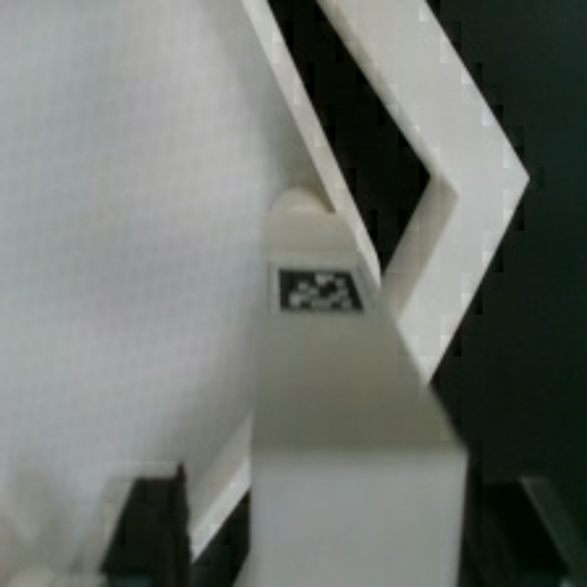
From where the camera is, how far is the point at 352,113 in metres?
0.18

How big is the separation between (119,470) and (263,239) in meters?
0.09

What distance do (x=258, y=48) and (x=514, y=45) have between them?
0.11 meters

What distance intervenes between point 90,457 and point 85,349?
0.100 feet

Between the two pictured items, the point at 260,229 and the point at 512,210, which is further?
the point at 260,229

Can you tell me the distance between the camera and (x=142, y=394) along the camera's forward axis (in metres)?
0.19

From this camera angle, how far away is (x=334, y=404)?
0.219ft

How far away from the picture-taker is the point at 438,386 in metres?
0.21

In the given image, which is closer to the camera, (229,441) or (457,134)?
(457,134)

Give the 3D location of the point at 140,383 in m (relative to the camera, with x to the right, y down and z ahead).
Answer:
(-0.073, 0.025, 0.192)

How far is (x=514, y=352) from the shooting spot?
0.21m

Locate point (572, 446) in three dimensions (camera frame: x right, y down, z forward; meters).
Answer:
(0.145, 0.047, 0.219)

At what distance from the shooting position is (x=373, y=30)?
0.486 feet

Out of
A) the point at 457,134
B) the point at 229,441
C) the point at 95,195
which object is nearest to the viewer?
the point at 457,134

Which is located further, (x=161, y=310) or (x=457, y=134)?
(x=161, y=310)

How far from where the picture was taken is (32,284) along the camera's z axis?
0.594 ft

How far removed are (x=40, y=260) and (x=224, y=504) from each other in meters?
0.10

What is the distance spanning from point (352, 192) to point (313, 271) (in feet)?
0.25

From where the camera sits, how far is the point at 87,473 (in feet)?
0.65

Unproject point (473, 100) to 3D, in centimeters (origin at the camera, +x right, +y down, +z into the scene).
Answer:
(6.5, -3.9, 15.5)

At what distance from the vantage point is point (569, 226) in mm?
199

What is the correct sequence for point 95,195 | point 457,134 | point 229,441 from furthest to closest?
point 229,441
point 95,195
point 457,134

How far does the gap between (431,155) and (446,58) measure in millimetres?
21
